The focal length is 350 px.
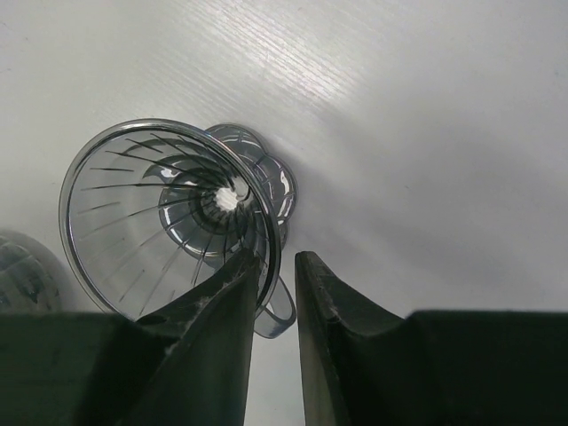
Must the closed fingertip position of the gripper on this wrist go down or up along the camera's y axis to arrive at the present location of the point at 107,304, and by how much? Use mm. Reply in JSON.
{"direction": "down", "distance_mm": 28}

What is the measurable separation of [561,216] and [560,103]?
6.3 centimetres

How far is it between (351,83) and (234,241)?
11.5 cm

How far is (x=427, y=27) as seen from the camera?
0.183m

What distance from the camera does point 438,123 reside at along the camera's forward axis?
195 millimetres

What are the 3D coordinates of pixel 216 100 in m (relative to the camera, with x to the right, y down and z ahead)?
(-0.040, -0.068, 0.215)

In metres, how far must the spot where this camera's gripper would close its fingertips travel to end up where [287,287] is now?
0.096

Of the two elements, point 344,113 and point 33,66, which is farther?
point 33,66

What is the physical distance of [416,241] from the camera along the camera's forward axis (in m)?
0.215

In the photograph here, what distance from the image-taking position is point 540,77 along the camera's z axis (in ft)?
0.590

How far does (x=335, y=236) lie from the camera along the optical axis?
0.224 metres

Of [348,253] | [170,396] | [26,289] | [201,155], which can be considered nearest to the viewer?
[170,396]

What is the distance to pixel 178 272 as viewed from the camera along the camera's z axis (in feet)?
0.648

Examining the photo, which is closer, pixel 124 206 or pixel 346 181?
pixel 124 206

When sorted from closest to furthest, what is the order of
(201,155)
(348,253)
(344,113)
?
(201,155), (344,113), (348,253)

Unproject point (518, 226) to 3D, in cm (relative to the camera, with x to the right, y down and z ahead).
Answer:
(13.8, 1.0, 20.1)

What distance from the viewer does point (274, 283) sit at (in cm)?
15.0

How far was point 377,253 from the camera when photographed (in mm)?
222

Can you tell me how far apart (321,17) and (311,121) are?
56 mm

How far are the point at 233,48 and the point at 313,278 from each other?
15.8cm

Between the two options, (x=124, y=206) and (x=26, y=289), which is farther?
(x=26, y=289)

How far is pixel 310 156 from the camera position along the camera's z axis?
0.700ft

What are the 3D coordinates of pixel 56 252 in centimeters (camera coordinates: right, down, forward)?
(-17.7, 3.3, 27.1)

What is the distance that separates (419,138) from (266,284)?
12.3 cm

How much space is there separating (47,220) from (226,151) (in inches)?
8.06

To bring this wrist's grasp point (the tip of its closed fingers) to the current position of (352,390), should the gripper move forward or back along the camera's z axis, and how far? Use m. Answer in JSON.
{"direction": "back", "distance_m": 0.102}

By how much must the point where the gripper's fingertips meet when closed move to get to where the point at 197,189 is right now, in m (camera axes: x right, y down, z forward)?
(-0.048, -0.031, 0.060)
